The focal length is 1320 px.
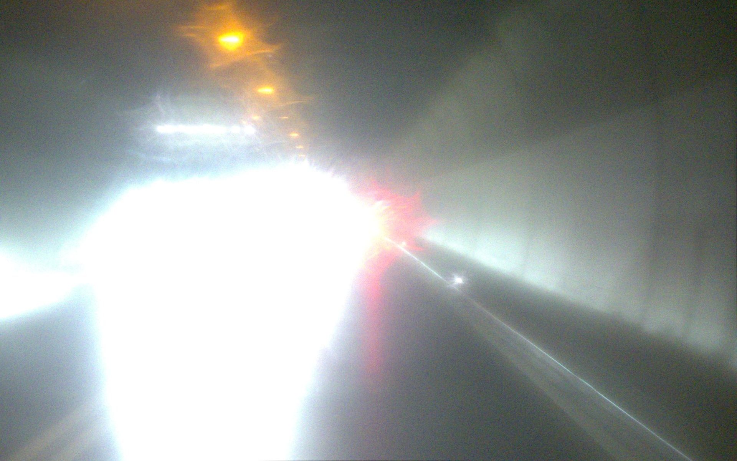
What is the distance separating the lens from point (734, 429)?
310 inches

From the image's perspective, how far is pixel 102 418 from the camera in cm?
935

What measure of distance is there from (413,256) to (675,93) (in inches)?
681

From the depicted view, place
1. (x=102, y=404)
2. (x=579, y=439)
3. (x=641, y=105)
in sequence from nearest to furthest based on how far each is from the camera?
(x=579, y=439), (x=102, y=404), (x=641, y=105)

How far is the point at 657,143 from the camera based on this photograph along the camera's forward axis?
1481 cm

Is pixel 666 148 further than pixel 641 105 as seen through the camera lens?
No

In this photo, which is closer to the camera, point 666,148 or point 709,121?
point 709,121

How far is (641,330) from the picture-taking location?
1397 centimetres

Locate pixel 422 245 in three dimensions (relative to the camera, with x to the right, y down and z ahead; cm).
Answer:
(132, 46, 3080)

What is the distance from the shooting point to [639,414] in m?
9.01

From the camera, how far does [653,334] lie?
1333cm

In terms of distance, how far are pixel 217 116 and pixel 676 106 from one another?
22.5 m

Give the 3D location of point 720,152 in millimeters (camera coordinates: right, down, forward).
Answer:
(3258, -669, 12086)

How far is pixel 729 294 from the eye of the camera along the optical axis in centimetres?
1147

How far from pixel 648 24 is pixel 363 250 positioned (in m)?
16.5

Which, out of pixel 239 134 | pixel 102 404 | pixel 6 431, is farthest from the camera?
pixel 239 134

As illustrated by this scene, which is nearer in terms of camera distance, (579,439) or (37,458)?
(37,458)

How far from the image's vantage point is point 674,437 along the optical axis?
26.5 feet

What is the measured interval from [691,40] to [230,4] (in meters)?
9.57

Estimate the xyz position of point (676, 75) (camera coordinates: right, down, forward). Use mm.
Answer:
(3245, -1563, 13769)

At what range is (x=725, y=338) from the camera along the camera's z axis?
11.5 metres

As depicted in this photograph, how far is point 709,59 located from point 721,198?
127cm

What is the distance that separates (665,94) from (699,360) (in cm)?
393
